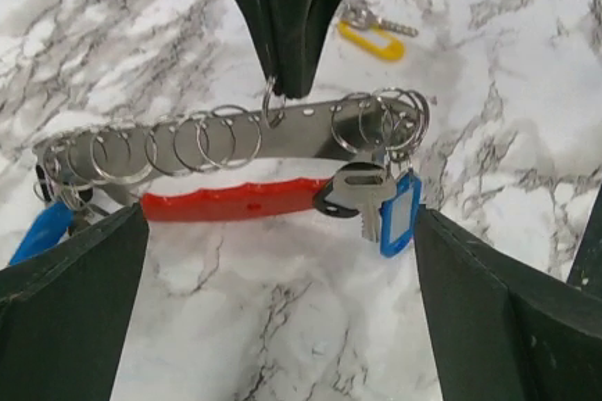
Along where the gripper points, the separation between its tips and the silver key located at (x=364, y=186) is 4.1 centimeters.
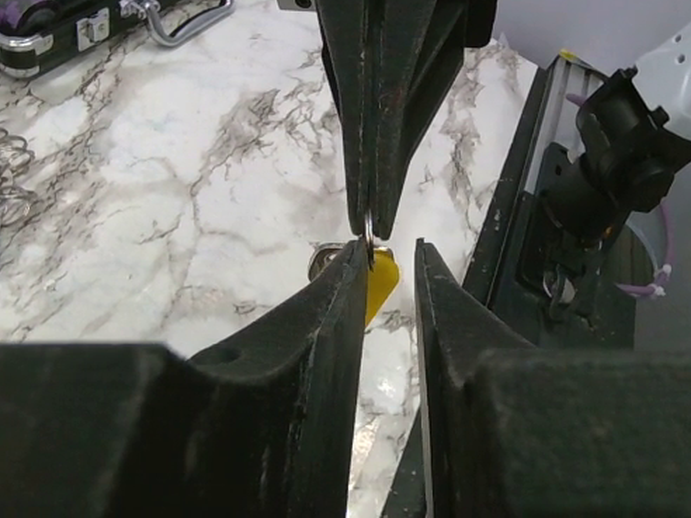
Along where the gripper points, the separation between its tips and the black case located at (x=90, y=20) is 24.4 centimeters.
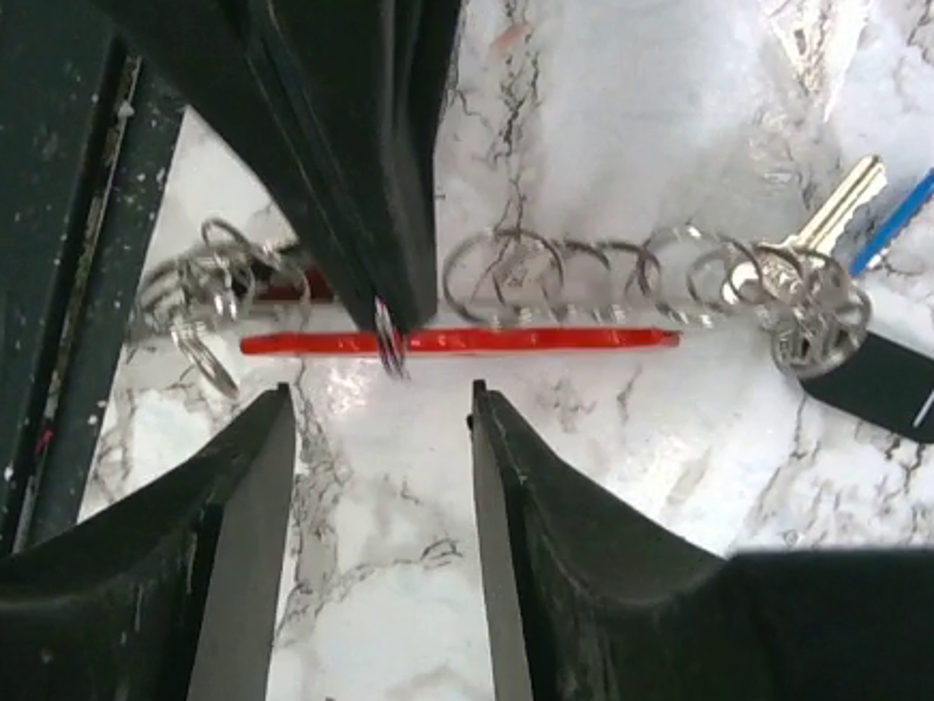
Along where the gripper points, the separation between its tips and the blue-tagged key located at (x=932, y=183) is 7.9 centimeters.
